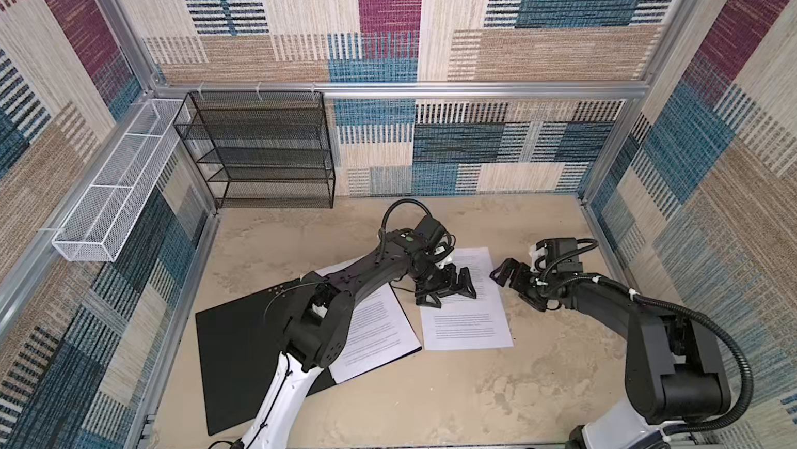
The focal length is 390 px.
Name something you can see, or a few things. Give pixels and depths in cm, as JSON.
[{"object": "red folder", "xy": [236, 334], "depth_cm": 73.1}, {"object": "black wire shelf rack", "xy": [253, 149], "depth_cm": 112.3}]
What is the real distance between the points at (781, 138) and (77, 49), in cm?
125.3
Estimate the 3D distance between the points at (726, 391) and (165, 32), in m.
1.165
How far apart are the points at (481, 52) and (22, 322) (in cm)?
101.9
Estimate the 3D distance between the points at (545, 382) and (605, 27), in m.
0.802
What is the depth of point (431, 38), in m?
0.886
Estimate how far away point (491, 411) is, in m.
0.838
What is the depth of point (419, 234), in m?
0.820
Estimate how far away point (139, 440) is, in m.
0.828
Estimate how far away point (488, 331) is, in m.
0.953
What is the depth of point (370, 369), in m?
0.893
